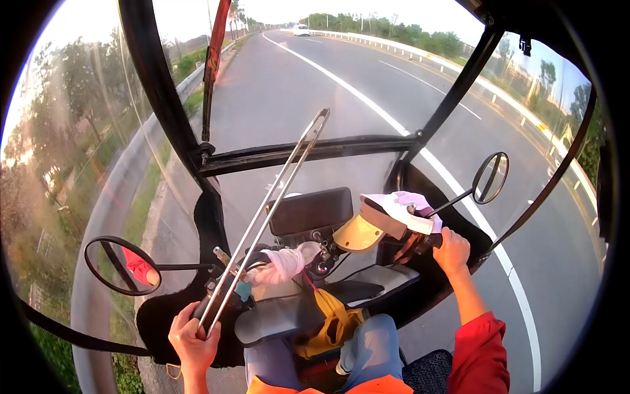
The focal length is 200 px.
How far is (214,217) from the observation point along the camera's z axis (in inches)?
22.19

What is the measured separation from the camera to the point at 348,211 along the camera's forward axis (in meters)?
0.537

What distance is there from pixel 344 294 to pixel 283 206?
287 mm

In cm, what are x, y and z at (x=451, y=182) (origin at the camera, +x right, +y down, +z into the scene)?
(187.1, -12.3, 209.3)

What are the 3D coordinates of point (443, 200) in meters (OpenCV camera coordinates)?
(0.470, 0.027, 0.572)

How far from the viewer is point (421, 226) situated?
389 millimetres

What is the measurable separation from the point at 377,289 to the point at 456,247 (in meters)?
0.231

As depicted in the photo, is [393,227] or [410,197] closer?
[393,227]

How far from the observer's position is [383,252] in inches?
36.29

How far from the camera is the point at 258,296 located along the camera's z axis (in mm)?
989

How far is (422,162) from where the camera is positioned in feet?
7.323

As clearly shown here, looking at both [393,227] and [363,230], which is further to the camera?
[363,230]

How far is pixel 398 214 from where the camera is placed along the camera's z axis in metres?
0.419

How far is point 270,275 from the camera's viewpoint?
418 millimetres

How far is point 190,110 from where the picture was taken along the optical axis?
9.283 feet

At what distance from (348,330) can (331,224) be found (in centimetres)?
45.6

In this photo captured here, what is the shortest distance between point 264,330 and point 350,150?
514 mm

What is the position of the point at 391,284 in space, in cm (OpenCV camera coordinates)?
(23.2, 24.8, 46.8)

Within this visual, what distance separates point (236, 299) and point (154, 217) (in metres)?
1.875

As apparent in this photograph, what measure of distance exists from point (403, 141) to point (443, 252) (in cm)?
34.6
